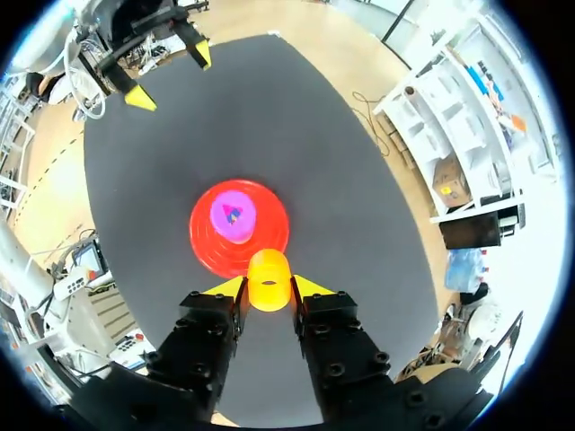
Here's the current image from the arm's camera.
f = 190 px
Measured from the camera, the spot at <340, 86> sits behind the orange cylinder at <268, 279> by 125.4 cm.
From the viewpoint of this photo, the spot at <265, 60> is 39.9 cm away.
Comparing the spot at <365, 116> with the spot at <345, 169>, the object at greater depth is the spot at <365, 116>.
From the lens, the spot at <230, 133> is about 35.1 cm away.
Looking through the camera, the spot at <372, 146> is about 40.5 cm away.
